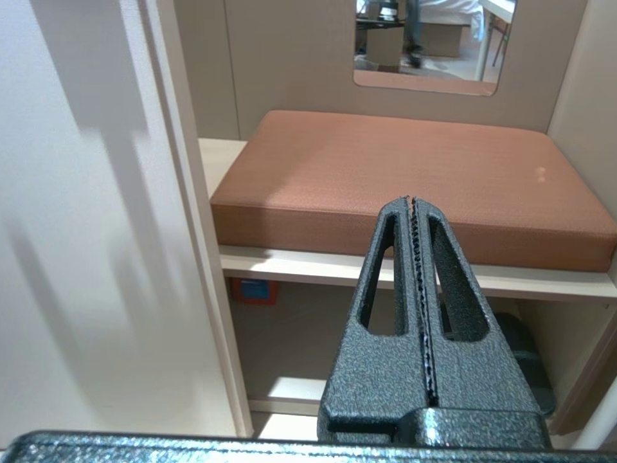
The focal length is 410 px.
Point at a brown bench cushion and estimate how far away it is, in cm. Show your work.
Pixel: (419, 174)
Opposite edges: (225, 175), (600, 203)
Size in pixels = √((600 - 225)² + (203 - 175)²) = 376 px
Actual size ≈ 66.7 cm
Depth = focal length × actual size / size in pixels = 410 × 66.7 / 376 = 72.7 cm
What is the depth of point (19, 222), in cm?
50.3
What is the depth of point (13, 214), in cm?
49.7
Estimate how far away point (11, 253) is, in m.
0.529
